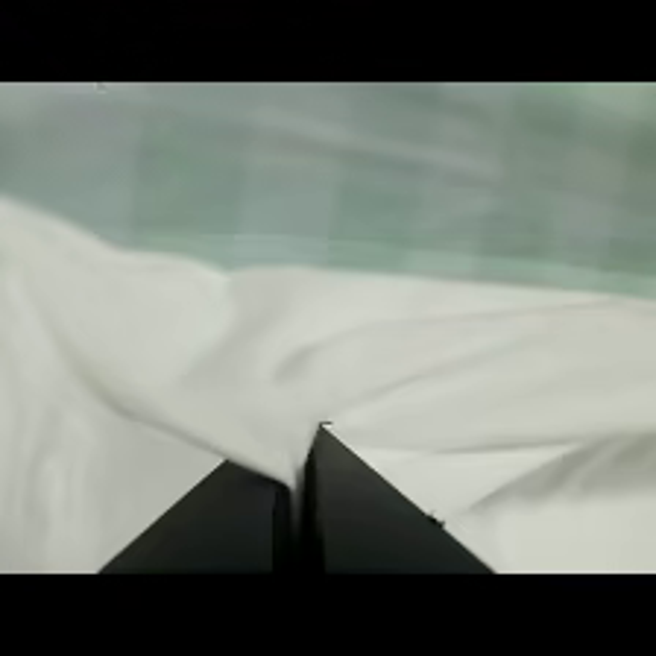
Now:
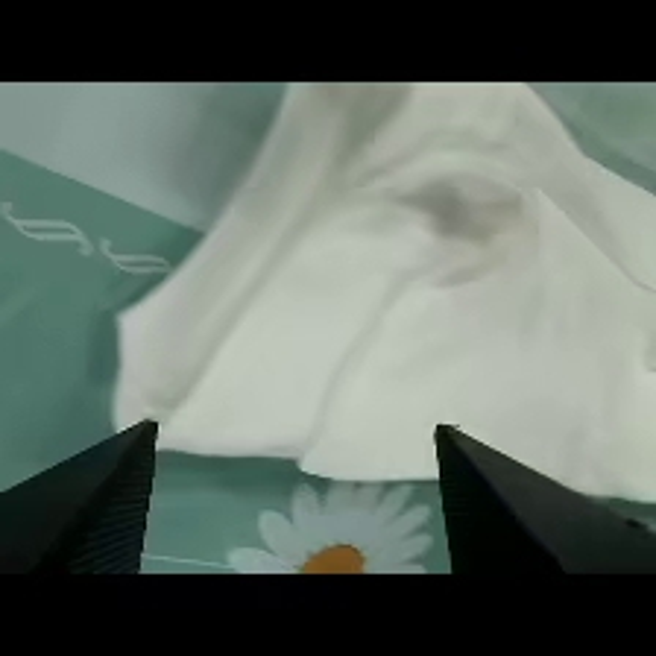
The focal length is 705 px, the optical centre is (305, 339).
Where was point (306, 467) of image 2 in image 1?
out of view
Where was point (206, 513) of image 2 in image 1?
out of view
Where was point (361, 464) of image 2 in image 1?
out of view
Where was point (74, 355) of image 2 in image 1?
out of view
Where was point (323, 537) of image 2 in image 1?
out of view
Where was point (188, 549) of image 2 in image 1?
out of view
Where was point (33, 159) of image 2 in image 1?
out of view
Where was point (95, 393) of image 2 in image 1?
out of view
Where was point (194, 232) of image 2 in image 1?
out of view
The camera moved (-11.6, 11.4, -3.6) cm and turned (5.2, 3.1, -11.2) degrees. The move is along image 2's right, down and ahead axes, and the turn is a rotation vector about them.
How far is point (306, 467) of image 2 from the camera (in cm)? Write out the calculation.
Match in image 1: out of view, so can't triangulate
Depth ≈ 31.6 cm
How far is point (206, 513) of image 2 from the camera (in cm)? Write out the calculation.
Match in image 1: out of view, so can't triangulate
Depth ≈ 29.9 cm
